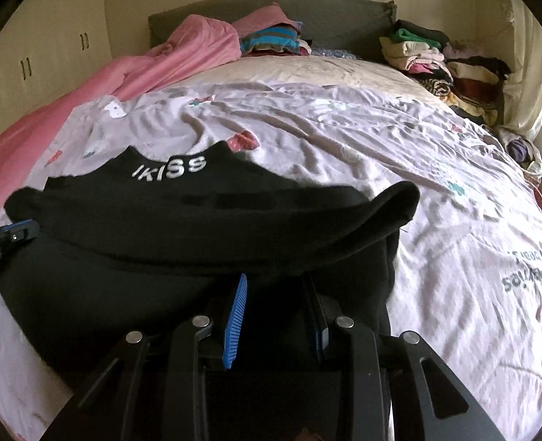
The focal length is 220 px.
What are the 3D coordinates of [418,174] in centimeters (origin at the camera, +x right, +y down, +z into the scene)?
(18.0, -5.8, 22.8)

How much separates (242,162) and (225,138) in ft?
0.31

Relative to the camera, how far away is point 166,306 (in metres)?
0.12

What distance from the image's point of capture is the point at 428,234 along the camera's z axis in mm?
166

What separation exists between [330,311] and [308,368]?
0.04 metres

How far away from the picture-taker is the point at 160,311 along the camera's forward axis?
11.4 cm

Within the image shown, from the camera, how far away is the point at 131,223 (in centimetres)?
14.9

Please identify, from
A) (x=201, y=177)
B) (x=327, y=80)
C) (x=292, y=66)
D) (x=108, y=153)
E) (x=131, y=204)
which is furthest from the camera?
(x=292, y=66)

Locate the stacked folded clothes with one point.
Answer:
(442,69)

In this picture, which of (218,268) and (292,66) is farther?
(292,66)

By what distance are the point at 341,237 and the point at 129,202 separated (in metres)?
0.17

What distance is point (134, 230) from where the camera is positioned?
0.472 ft

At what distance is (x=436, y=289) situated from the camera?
131mm

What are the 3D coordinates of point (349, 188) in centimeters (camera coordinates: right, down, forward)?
(6.2, -2.6, 16.9)

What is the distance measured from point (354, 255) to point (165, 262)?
11.6 centimetres

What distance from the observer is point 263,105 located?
1.242 feet

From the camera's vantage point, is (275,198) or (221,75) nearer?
(275,198)

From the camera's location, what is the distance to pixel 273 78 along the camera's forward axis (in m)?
0.62

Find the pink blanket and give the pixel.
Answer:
[57, 116]

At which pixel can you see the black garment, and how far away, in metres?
(209, 239), 0.134 metres
